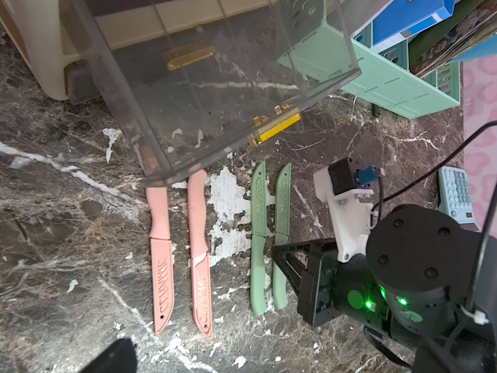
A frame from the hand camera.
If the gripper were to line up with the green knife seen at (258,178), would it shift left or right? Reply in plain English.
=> Compared with the jaws, the green knife seen at (258,178) is off to the left.
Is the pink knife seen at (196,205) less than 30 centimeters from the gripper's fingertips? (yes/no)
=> Yes.
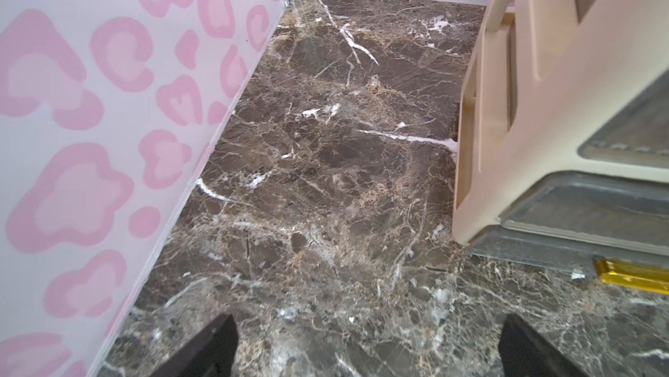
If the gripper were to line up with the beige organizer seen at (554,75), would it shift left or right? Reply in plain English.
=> Compared with the jaws, the beige organizer is off to the right.
